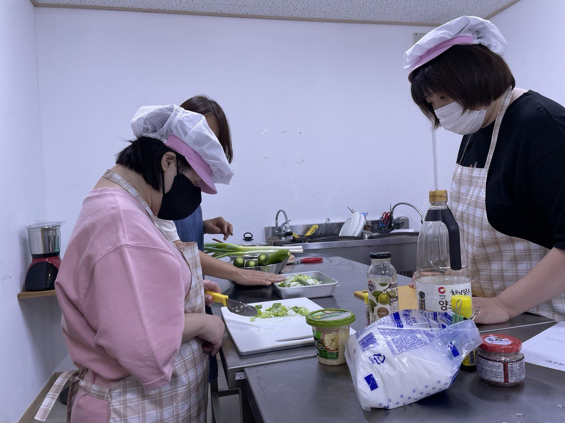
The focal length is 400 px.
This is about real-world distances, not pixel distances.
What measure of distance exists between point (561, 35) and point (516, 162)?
2.94 metres

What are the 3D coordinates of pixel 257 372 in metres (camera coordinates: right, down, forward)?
(-0.06, 0.37, 0.90)

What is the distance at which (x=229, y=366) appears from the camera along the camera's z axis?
3.10 feet

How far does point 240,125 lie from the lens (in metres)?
3.71

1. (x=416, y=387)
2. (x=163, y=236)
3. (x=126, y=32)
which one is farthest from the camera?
(x=126, y=32)

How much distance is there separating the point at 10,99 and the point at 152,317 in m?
2.43

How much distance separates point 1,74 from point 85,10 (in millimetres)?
1272

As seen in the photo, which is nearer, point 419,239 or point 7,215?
point 419,239

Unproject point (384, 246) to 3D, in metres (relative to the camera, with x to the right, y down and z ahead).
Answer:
(0.86, 0.30, 3.37)

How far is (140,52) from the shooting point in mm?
3482

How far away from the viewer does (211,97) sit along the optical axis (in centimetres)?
362

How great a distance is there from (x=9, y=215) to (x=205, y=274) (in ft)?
5.12

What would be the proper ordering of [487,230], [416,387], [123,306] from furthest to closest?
[487,230] → [123,306] → [416,387]

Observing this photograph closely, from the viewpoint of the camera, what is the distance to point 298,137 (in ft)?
12.6

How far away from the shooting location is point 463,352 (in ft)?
2.40

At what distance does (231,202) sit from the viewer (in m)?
3.70

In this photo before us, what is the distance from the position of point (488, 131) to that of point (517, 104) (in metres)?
0.13

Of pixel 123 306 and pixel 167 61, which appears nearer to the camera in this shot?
pixel 123 306

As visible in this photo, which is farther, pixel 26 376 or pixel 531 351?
pixel 26 376

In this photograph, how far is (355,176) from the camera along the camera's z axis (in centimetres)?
398

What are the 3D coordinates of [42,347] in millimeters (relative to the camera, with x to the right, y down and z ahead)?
(-1740, 986, 2875)

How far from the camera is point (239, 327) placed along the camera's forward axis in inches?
46.9

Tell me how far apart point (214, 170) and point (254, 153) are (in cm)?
262
